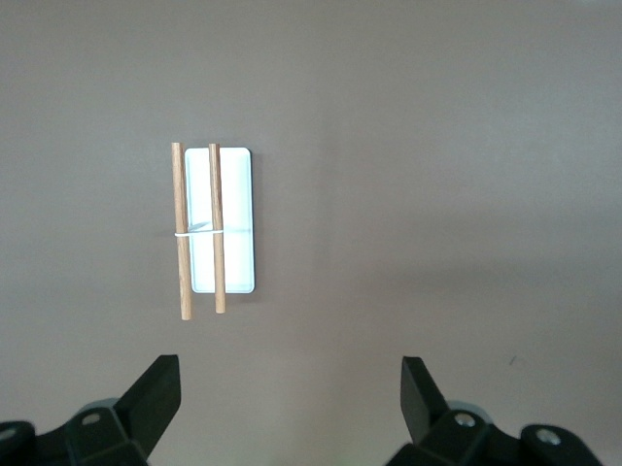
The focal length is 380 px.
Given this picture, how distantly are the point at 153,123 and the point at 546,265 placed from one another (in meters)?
0.680

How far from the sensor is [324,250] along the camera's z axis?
2.035ft

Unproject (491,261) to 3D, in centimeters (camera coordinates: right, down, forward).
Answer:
(29.1, 4.0, 61.6)

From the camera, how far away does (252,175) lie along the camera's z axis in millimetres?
606

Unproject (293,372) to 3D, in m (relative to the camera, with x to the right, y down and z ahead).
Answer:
(-0.035, 0.234, 0.650)

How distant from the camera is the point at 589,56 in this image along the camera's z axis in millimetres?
569

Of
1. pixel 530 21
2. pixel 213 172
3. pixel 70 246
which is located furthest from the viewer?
pixel 70 246

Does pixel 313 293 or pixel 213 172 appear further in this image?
pixel 313 293

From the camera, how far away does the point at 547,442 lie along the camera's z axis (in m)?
0.093

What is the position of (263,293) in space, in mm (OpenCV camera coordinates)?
(-84, 95, 632)

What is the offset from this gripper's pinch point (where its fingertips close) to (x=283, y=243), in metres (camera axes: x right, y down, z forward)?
(-0.040, -0.052, 0.456)

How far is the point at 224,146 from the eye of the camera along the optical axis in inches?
23.68

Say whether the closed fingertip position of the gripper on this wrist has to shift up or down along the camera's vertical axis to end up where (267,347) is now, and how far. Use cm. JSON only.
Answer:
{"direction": "down", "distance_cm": 12.6}

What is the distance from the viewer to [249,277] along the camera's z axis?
0.623m

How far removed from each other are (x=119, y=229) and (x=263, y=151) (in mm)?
275

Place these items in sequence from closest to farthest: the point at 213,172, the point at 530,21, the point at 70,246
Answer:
the point at 213,172 < the point at 530,21 < the point at 70,246

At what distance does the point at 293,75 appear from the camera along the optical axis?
1.916ft

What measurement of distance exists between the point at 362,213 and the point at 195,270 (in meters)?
0.288

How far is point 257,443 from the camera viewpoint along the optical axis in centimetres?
67.0

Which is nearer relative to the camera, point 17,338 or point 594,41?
point 594,41

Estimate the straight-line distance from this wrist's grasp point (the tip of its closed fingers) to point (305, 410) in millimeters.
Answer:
551

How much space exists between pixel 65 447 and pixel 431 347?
616mm

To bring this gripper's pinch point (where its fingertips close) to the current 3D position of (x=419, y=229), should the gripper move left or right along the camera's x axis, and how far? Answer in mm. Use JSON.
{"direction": "right", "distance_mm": 181}

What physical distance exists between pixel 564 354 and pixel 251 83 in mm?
687

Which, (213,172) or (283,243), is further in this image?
(283,243)

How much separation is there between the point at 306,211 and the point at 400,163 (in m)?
0.168

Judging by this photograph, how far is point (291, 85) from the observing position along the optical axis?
1.924ft
